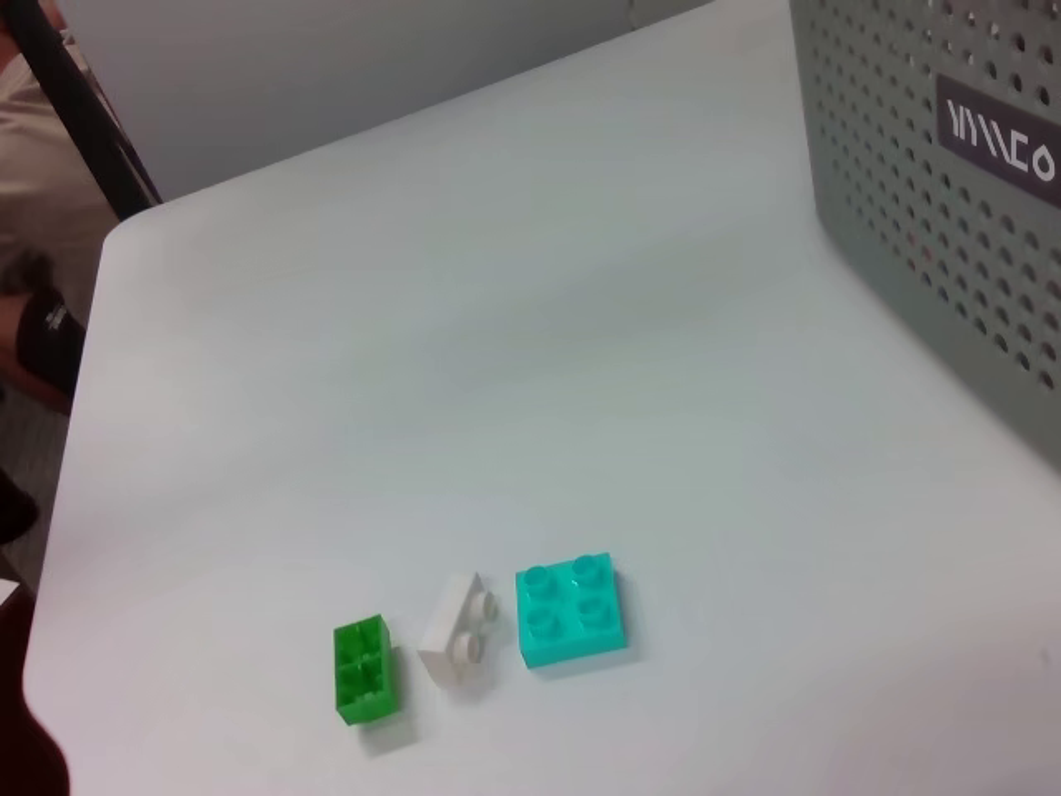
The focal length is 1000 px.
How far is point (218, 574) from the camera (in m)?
0.38
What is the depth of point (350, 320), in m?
0.50
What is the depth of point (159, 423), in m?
0.47
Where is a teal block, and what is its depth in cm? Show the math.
Position in the image: (572, 609)
Edges: (517, 621), (621, 599)
Apparent span = √((621 - 517)² + (621 - 599)²) = 106 px
True span ≈ 3.3 cm
Depth = focal length · true span / apparent span = 1000 · 3.3 / 106 = 31.1 cm
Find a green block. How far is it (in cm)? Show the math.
Position in the image: (367, 669)
Edges: (357, 623), (370, 721)
Apparent span = √((370 - 357)² + (721 - 623)²) = 99 px
True span ≈ 3.2 cm
Depth = focal length · true span / apparent span = 1000 · 3.2 / 99 = 32.3 cm
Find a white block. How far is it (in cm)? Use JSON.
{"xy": [458, 630], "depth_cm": 31.1}
